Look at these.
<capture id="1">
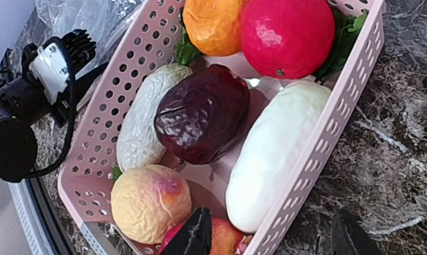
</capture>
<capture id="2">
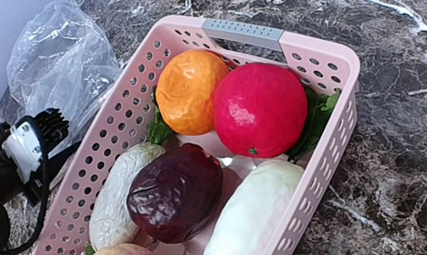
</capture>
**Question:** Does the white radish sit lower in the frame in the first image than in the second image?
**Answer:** No.

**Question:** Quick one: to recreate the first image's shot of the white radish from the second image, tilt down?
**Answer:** Yes.

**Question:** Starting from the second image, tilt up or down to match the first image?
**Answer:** Down.

